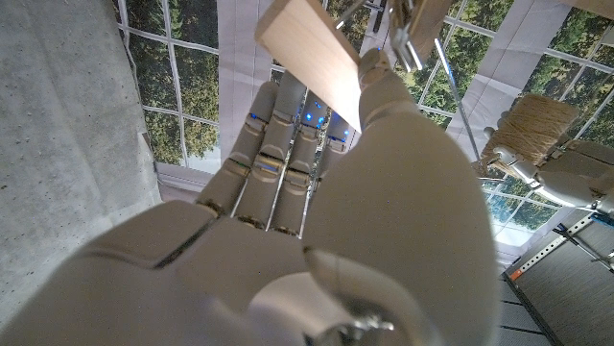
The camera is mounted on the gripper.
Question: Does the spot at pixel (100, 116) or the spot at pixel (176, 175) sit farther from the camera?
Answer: the spot at pixel (176, 175)

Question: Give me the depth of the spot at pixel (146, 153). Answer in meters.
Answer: 0.801 metres

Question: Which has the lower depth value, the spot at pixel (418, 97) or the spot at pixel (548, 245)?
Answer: the spot at pixel (418, 97)

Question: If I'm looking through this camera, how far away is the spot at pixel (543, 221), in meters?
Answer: 0.828 metres

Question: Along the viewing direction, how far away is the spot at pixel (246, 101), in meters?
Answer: 0.669 metres

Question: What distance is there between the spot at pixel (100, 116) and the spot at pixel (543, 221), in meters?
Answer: 1.583 metres

